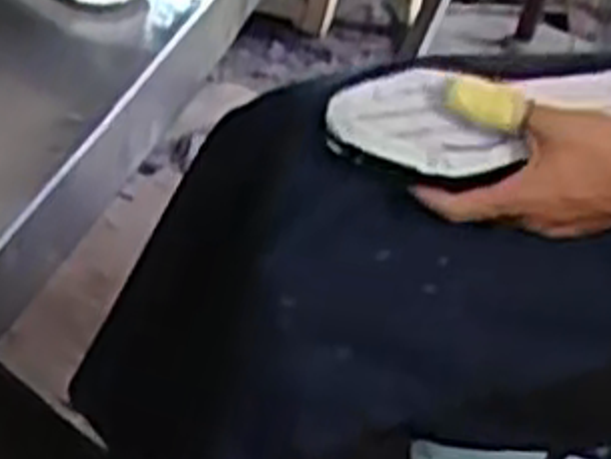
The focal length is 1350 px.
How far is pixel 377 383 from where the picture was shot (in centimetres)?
92.8

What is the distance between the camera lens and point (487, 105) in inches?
34.85

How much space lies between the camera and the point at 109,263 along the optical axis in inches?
62.10

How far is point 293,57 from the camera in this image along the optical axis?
2220 mm

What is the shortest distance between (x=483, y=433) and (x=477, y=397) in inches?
2.84

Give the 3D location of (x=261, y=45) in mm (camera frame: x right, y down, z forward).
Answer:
(-73, -288, 2167)

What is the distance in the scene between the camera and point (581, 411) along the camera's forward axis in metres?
0.917

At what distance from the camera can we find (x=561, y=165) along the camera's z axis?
0.874m

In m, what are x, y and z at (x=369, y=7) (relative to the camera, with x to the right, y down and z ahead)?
(0.092, -0.341, 2.171)

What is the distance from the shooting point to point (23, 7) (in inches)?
34.09

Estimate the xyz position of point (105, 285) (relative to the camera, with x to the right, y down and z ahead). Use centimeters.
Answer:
(-22.8, 6.4, 153.6)

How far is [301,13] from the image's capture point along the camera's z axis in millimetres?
2171

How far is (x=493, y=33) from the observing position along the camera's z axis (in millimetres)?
2170

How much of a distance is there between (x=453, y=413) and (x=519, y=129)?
19.6 centimetres
